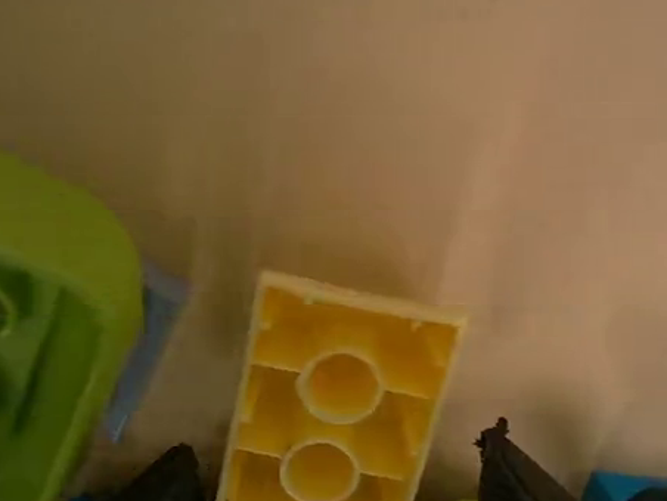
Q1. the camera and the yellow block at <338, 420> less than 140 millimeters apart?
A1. yes

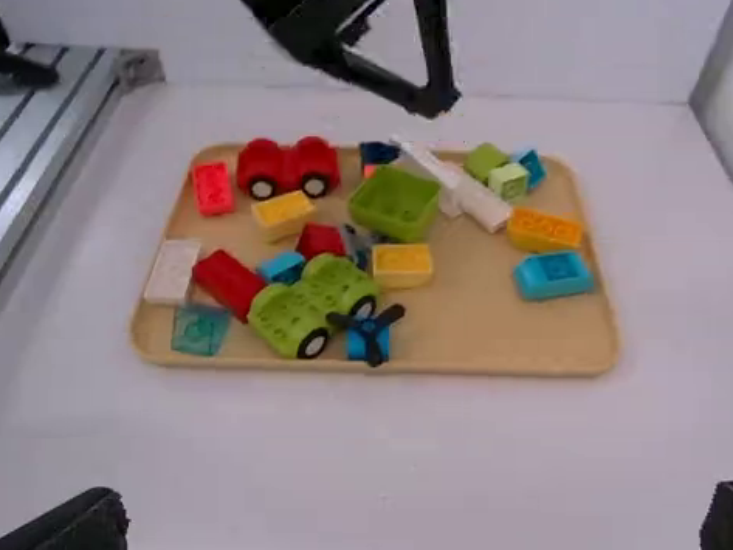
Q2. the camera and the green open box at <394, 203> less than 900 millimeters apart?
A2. yes

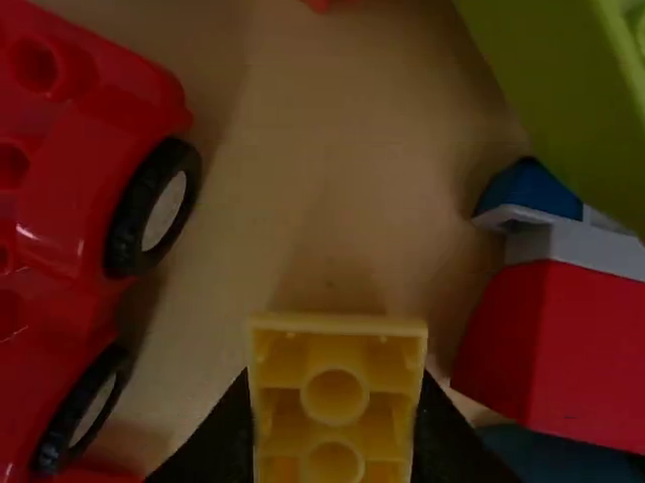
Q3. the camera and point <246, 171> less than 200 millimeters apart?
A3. yes

